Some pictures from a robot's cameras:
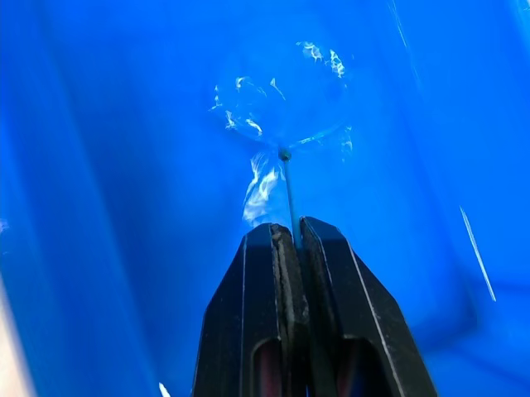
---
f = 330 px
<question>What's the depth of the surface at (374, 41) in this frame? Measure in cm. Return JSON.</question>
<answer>{"result_cm": 16.9}</answer>
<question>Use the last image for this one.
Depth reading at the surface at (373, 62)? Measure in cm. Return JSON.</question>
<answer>{"result_cm": 17.0}</answer>
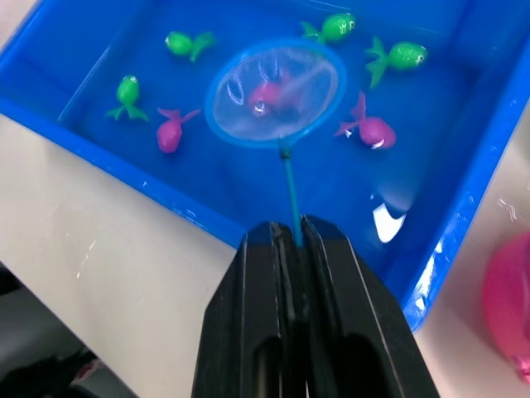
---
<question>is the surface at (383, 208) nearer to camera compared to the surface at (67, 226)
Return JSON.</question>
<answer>{"result": true}</answer>
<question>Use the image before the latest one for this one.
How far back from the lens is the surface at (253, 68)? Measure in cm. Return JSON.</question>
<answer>{"result_cm": 14.5}</answer>
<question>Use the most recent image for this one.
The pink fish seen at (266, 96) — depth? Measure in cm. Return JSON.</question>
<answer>{"result_cm": 18.3}</answer>
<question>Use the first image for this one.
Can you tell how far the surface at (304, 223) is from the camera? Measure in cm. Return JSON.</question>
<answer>{"result_cm": 8.6}</answer>
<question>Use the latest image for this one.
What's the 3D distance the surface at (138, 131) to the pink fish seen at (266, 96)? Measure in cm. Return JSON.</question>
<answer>{"result_cm": 12.3}</answer>
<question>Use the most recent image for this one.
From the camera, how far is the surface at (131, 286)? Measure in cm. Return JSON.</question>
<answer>{"result_cm": 23.7}</answer>
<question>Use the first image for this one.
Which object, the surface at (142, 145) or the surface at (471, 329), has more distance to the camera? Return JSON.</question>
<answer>{"result": "surface at (471, 329)"}</answer>
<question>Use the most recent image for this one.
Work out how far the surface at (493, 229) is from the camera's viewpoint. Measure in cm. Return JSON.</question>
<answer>{"result_cm": 18.7}</answer>
